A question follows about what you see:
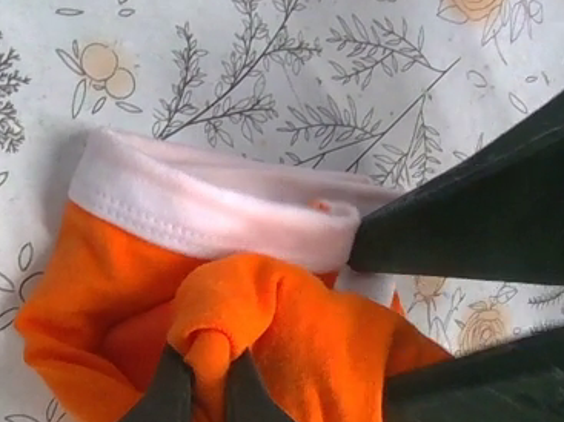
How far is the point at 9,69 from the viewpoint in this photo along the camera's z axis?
0.158 m

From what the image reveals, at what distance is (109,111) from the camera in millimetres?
173

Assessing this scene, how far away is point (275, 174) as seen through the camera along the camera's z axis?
0.604ft

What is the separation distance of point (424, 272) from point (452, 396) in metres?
0.061

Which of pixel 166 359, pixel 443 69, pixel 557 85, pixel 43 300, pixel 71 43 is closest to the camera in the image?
pixel 166 359

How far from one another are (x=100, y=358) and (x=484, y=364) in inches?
3.27

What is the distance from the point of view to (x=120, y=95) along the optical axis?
17.4cm

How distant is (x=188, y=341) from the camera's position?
127 mm

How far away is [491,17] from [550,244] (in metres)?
0.111

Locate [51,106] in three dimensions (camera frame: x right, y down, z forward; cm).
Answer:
(-5.8, -2.6, 16.4)

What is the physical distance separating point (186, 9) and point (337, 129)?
0.061 m

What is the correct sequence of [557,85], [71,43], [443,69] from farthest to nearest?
[557,85] > [443,69] > [71,43]

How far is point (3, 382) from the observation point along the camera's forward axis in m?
0.152

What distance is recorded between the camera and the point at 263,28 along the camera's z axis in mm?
203

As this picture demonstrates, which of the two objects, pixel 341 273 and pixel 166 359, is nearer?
pixel 166 359

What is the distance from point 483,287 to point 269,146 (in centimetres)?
10.6

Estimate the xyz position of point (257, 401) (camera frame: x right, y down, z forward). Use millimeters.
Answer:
(-4, 30, 104)

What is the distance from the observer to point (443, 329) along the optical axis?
0.789ft

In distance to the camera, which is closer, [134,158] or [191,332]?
[191,332]

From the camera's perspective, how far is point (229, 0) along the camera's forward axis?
196 mm

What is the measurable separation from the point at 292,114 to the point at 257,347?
8.7 cm

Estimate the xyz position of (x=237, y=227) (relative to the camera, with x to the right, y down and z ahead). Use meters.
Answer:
(-0.011, 0.004, 0.152)

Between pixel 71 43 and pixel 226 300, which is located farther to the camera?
pixel 71 43
